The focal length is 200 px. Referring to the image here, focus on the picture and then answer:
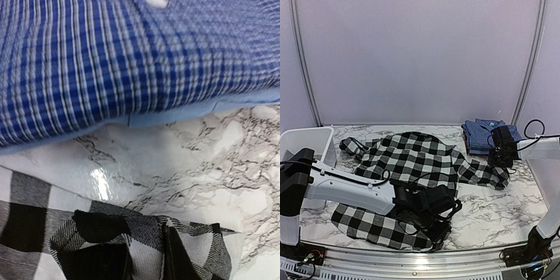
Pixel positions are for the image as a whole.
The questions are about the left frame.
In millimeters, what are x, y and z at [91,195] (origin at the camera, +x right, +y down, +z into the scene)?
(-38, 44, 150)

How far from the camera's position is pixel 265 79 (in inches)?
4.04

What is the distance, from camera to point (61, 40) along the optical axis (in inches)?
3.17

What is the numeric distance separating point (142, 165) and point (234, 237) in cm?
10.0

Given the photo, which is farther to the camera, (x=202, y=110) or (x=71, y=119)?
(x=202, y=110)

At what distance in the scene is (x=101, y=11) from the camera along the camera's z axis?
85 millimetres

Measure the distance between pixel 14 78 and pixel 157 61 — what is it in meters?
0.06

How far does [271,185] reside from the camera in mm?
159

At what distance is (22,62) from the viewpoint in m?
0.07

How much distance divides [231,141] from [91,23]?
147 millimetres

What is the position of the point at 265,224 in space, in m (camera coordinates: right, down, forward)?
(0.116, 0.079, 0.150)

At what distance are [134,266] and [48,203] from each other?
10.4 cm

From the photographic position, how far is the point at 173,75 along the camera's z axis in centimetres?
8.2

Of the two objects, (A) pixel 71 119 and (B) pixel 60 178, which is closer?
(A) pixel 71 119

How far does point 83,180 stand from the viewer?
0.502ft

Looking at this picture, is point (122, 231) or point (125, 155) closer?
point (122, 231)

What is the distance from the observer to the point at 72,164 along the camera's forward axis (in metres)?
0.15

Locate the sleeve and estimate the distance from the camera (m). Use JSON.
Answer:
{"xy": [122, 58], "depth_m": 0.078}
